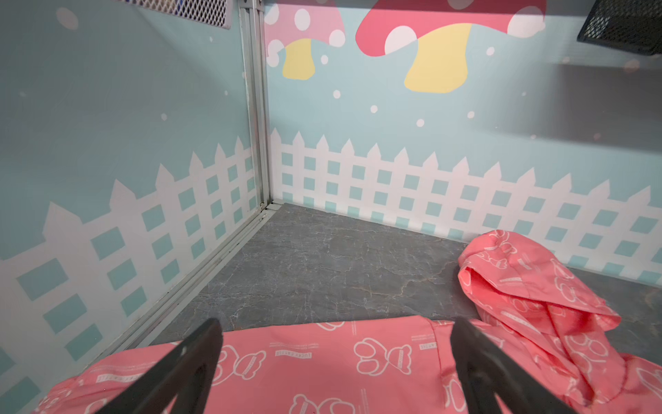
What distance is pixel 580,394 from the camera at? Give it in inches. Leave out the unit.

9.7

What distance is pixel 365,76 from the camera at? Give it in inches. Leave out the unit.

18.1

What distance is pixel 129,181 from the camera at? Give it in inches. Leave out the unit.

12.0

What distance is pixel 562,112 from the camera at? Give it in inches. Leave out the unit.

15.9

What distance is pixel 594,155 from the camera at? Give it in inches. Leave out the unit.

16.4

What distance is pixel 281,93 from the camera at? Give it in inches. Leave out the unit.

20.3

